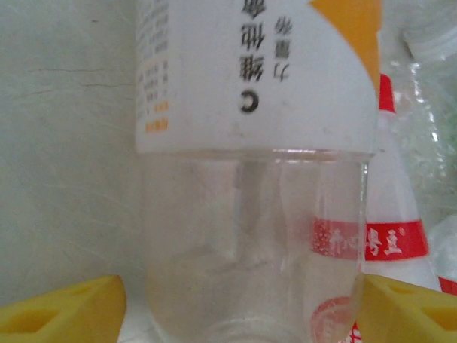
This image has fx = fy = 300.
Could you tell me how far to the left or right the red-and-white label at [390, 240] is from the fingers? right: 5.6 centimeters
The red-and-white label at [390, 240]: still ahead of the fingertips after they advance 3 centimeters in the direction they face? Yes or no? no
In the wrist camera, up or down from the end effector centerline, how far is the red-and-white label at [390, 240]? up: 0.5 centimeters
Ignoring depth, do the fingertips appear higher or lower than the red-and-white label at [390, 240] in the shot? lower
